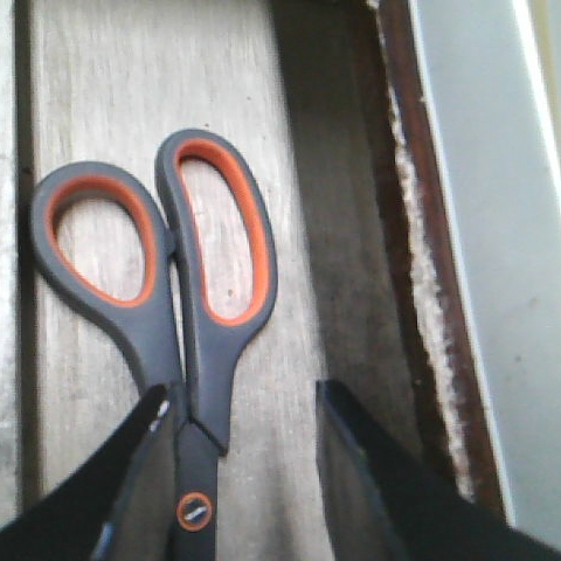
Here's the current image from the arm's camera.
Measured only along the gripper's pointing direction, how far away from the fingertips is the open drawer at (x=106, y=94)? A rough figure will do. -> 11 cm
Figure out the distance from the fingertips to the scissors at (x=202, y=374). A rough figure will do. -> 6 cm
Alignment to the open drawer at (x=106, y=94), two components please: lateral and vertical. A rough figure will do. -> left by 5 cm; up by 6 cm
